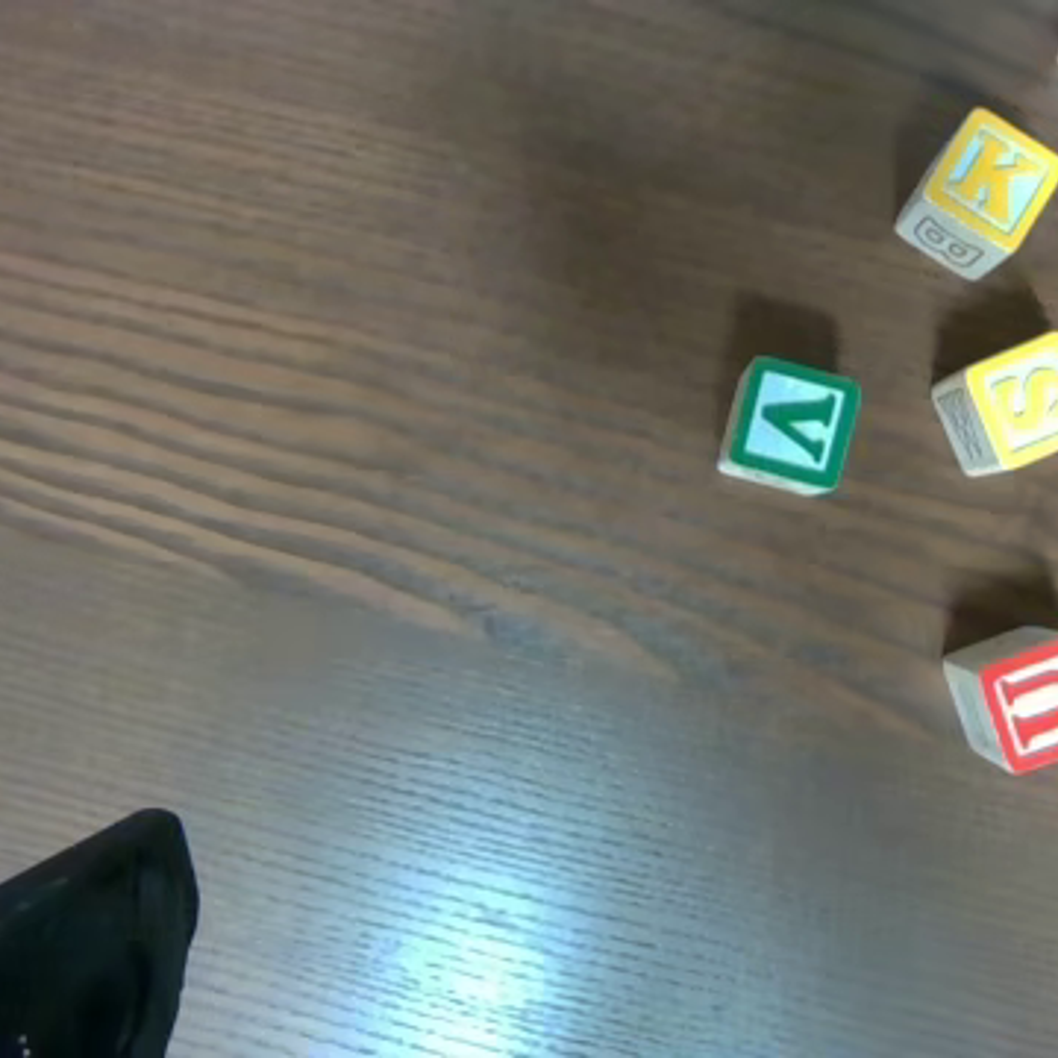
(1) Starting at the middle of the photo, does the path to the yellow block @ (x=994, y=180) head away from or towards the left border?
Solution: Away from.
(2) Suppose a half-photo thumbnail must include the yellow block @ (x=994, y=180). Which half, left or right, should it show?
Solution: Right.
